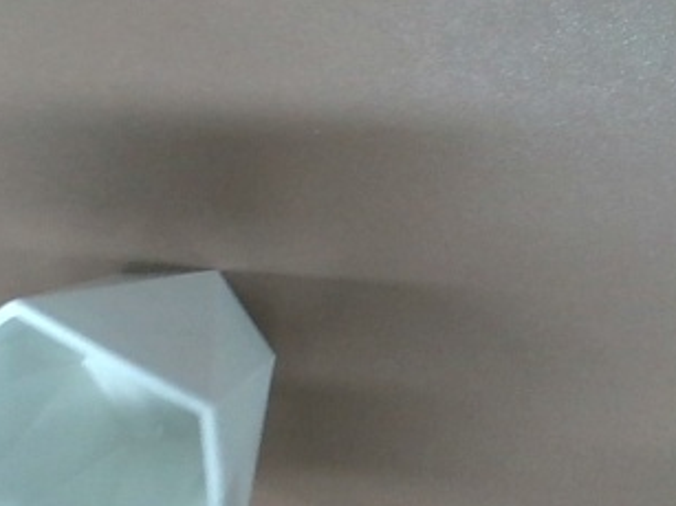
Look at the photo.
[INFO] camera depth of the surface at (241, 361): 0.23 meters.
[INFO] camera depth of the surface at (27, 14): 0.25 meters.
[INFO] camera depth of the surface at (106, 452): 0.24 meters.
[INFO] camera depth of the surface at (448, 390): 0.26 meters.
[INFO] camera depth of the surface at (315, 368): 0.26 meters.
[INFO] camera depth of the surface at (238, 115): 0.25 meters.
